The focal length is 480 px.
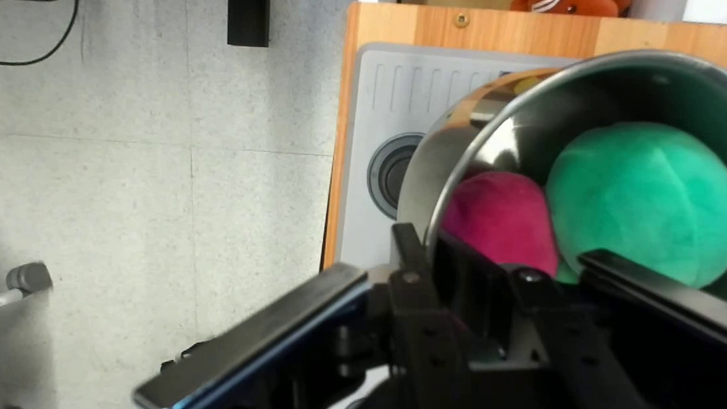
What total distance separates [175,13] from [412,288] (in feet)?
3.264

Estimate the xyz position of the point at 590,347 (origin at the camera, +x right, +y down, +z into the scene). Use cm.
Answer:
(4.3, 2.7, 9.3)

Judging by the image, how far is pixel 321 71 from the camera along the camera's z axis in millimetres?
909

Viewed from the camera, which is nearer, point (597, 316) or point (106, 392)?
point (597, 316)

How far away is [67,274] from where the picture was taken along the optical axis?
44.47 inches

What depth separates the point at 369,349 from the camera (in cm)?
12.3

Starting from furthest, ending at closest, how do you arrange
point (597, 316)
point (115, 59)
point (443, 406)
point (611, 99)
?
1. point (115, 59)
2. point (611, 99)
3. point (597, 316)
4. point (443, 406)

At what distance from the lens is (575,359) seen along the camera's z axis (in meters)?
0.091

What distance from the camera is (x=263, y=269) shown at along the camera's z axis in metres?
1.008

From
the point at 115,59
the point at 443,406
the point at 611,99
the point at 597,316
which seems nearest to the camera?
the point at 443,406

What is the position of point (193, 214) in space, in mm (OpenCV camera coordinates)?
(-361, 21, 1027)

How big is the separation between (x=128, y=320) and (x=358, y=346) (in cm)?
116.1

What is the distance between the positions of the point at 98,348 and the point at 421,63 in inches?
47.74

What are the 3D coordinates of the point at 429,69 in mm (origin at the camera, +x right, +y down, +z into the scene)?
(31, -64, 232)

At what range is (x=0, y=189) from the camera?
1.117 metres

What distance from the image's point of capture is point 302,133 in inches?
36.88

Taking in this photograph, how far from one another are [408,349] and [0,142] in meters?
1.312

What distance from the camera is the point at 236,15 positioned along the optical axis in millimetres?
909

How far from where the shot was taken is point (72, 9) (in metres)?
0.992

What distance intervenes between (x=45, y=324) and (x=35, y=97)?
0.546m

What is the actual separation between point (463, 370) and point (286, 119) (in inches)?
35.11

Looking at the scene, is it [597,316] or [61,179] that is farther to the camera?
[61,179]

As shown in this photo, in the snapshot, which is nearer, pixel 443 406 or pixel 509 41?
pixel 443 406
